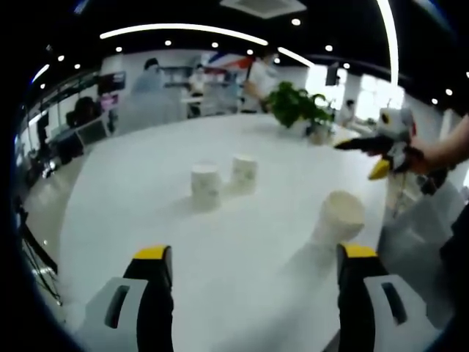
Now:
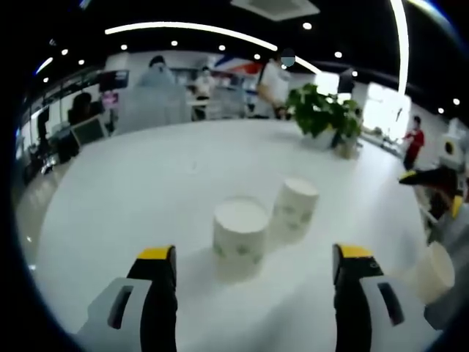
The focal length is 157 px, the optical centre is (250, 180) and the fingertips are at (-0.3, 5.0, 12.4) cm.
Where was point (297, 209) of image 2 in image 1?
[242, 169]
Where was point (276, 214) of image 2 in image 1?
[231, 175]
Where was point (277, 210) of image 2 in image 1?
[232, 173]
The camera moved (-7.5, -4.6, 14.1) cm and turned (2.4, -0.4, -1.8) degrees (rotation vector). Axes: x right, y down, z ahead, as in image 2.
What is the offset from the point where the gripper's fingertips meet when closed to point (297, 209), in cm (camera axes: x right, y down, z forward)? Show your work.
Same point in image 1: (242, 169)
Lens distortion: small
Without the rotation = (242, 169) rotated by (-2.4, 0.4, 1.8) degrees = (243, 175)
Shift in x = 243 − 297 = -54 px
Pixels from centre = 243 − 250 = -7 px
Depth = (focal length × move right − pixels from centre × move ahead) ÷ shift = (157 × (-7.5) − (-7) × 14.1) ÷ (-54) = (-1177.5 − (-98.7)) ÷ (-54) = -1078.8 ÷ (-54) = 20.0 cm
Right of the camera ≈ 6.3 cm
Down from the camera ≈ 3.9 cm
Offset = (right, down, depth) − fingertips = (6.3, 3.9, 20.0) − (-0.3, 5.0, 12.4) = (6.6, -1.1, 7.6) cm
Between the fingers? no
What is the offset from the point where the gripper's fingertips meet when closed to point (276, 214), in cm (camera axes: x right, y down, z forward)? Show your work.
Same point in image 1: (231, 175)
Lens distortion: small
Without the rotation = (231, 175) rotated by (-2.4, 0.4, 1.8) degrees = (232, 181)
Shift in x = 232 − 276 = -44 px
Pixels from centre = 232 − 250 = -18 px
Depth = (focal length × move right − pixels from centre × move ahead) ÷ shift = (157 × (-7.5) − (-18) × 14.1) ÷ (-44) = (-1177.5 − (-253.8)) ÷ (-44) = -923.7 ÷ (-44) = 21.0 cm
Right of the camera ≈ 3.6 cm
Down from the camera ≈ 4.7 cm
Offset = (right, down, depth) − fingertips = (3.6, 4.7, 21.0) − (-0.3, 5.0, 12.4) = (3.9, -0.3, 8.6) cm
Between the fingers? no
